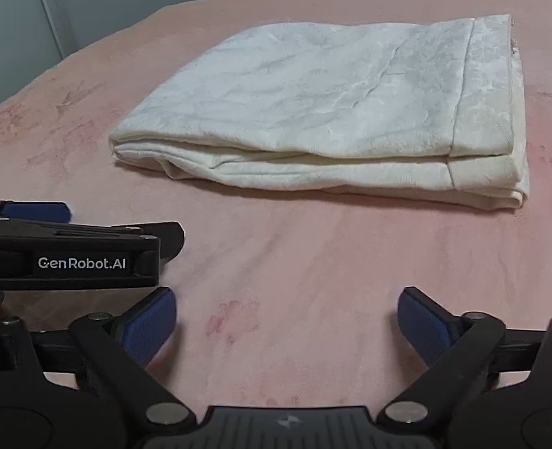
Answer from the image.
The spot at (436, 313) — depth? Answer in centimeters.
Estimated at 10.8 centimeters.
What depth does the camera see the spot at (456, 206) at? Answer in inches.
Close to 7.8 inches.
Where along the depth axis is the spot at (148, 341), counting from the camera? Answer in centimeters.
Depth: 11.0 centimeters.
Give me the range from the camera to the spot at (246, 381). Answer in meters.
Its depth is about 0.157 meters.
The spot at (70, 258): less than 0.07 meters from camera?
No
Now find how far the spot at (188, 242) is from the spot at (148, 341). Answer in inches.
Close to 4.5 inches.
